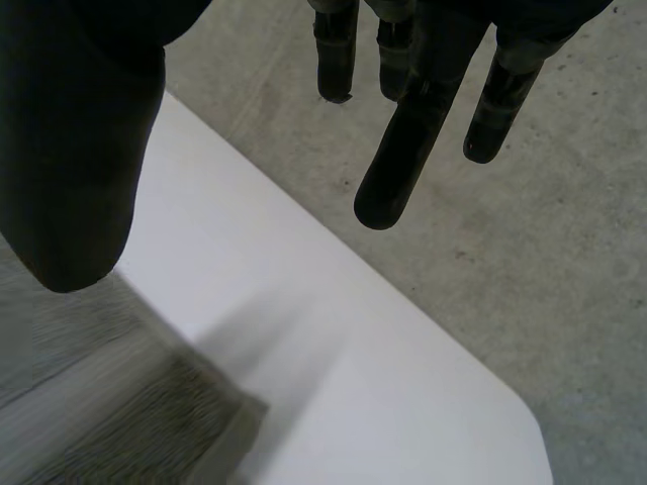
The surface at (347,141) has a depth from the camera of 61 centimeters.
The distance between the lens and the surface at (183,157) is 55 centimeters.
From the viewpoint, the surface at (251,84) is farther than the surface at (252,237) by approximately 14 centimeters.
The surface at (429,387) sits 47 centimeters from the camera.
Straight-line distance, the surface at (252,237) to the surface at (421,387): 27 centimeters.
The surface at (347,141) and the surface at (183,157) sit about 24 centimeters from each other.
